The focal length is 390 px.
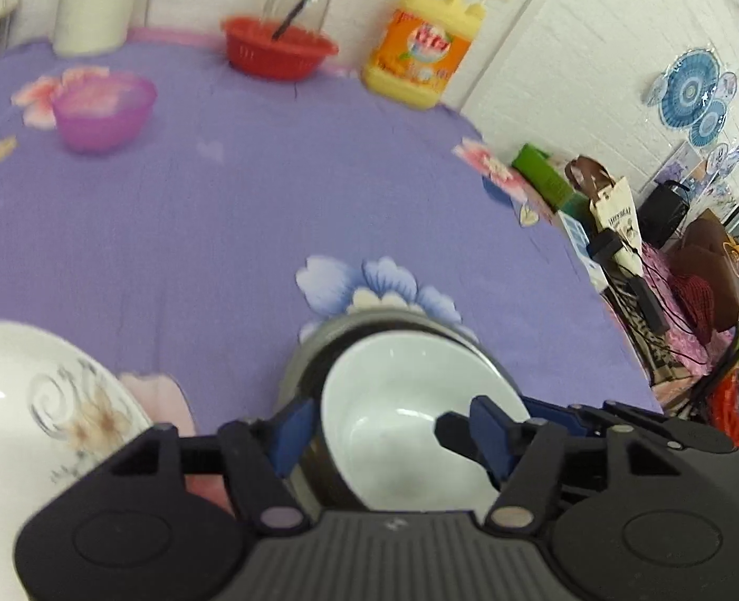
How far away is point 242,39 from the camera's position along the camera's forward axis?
0.413 m

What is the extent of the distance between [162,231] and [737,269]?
1534 mm

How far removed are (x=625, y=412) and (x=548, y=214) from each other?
68.1cm

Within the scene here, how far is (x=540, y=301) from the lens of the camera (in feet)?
1.228

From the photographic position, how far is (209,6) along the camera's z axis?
47.9cm

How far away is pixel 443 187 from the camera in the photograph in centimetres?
44.7

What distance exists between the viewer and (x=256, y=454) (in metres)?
0.081

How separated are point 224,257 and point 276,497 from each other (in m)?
0.212

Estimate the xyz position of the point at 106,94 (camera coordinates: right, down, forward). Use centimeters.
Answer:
(-25.7, -19.6, 27.6)

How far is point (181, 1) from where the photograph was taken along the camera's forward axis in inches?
17.93

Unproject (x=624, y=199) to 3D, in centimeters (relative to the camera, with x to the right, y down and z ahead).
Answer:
(64.5, -26.2, 82.7)

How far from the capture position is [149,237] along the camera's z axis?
9.23 inches

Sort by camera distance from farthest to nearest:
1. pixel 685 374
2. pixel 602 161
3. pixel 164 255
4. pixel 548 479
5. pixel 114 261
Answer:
pixel 602 161
pixel 685 374
pixel 164 255
pixel 114 261
pixel 548 479

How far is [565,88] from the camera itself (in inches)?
29.79

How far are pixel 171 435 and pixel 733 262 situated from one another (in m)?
1.535

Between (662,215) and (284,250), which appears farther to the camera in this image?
(662,215)

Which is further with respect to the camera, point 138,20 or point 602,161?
point 602,161
